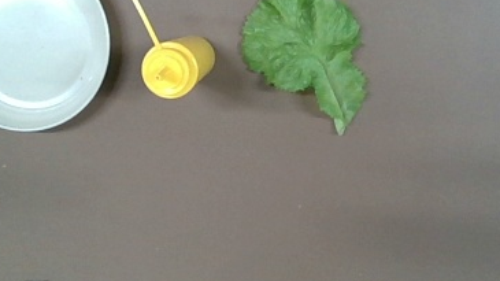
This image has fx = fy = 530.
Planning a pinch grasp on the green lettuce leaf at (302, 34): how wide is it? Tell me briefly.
The green lettuce leaf at (302, 34): about 0.144 m.
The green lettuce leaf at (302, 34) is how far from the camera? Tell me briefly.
Maybe 0.560 m.
